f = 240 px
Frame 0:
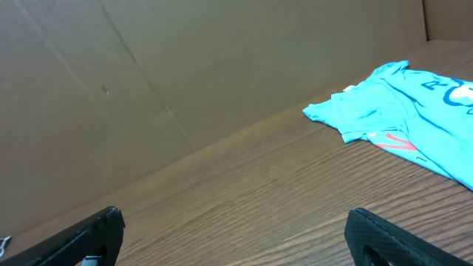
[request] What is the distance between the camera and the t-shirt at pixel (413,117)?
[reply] 0.376m, roughly.
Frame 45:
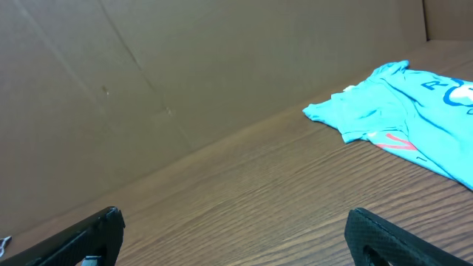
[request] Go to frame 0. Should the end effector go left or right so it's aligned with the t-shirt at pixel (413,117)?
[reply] Right, judging by the image.
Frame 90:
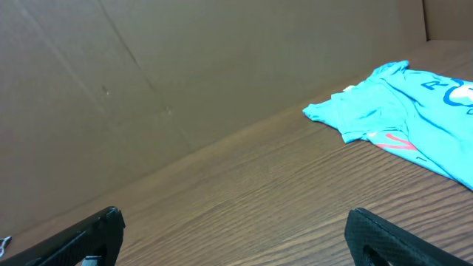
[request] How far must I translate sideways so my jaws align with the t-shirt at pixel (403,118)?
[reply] About 0.272m right, I think.
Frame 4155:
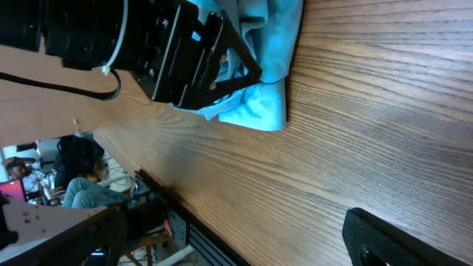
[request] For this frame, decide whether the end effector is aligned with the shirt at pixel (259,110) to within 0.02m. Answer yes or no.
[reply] No
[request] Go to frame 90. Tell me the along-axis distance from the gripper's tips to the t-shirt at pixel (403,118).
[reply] 0.291m forward.
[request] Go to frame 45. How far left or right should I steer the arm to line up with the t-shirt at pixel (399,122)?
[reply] 0.264m right or so.
